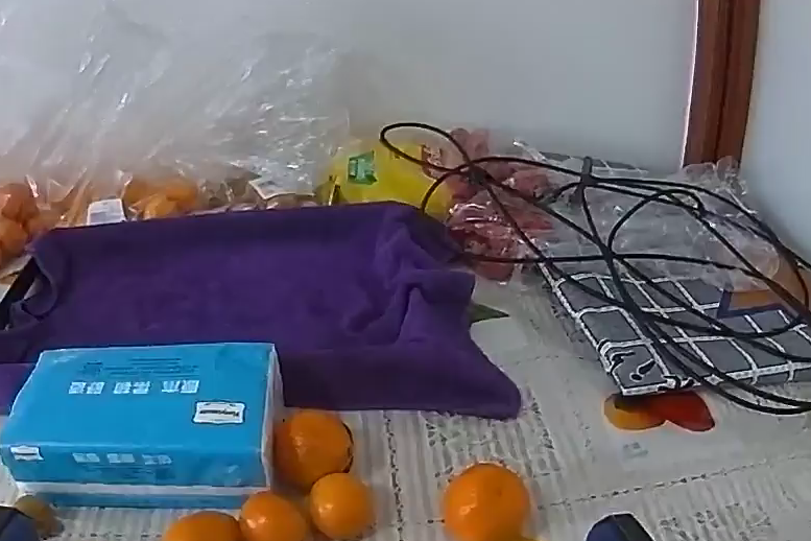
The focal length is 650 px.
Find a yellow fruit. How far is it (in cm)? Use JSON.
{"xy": [383, 174], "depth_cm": 58.3}
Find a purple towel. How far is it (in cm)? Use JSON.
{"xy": [237, 301], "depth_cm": 51.2}
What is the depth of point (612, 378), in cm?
40.5
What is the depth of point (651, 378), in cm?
37.8
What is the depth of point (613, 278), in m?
0.447
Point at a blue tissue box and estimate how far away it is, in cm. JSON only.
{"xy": [144, 424], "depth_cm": 33.0}
